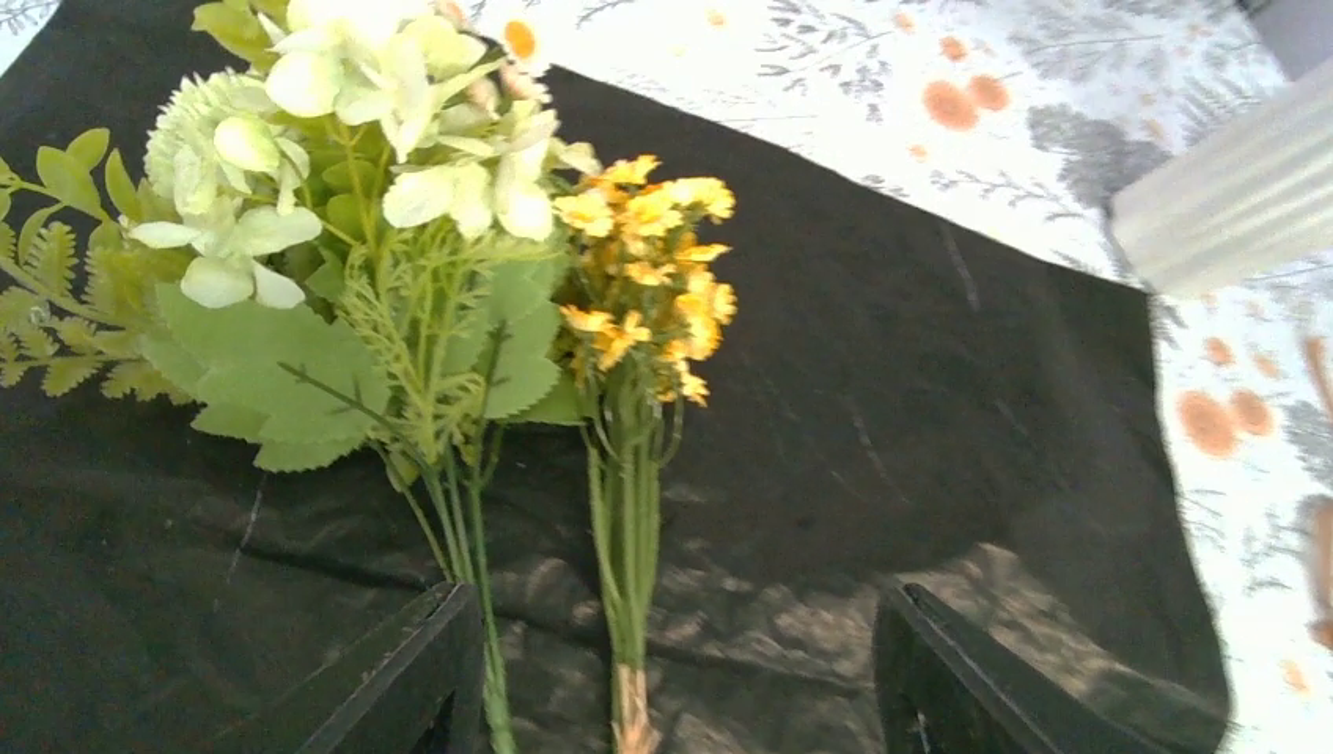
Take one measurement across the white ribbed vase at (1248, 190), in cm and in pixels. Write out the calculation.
Actual size ≈ 8.0 cm
Edges: (1214, 134), (1291, 259)
Apparent size = sqrt((1291 - 1214)^2 + (259 - 134)^2) = 147 px
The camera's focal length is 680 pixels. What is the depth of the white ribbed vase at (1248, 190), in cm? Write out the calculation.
Distance = focal length * actual size / apparent size = 680 * 8.0 / 147 = 37.0 cm
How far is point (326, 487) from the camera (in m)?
0.240
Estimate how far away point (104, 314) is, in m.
0.189
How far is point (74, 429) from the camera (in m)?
0.225
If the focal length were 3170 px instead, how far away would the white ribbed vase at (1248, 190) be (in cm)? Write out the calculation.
Distance = focal length * actual size / apparent size = 3170 * 8.0 / 147 = 172.5 cm
